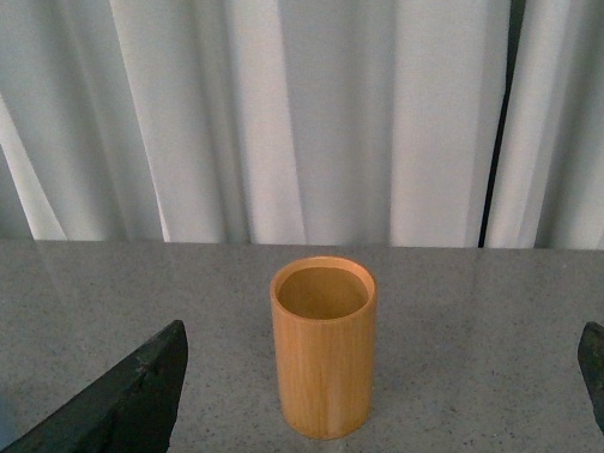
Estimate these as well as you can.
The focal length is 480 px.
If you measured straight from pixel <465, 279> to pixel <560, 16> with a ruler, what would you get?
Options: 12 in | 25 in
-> 12 in
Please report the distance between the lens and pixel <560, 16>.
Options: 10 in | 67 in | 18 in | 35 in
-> 18 in
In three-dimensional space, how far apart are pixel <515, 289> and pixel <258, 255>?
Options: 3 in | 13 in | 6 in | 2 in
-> 13 in
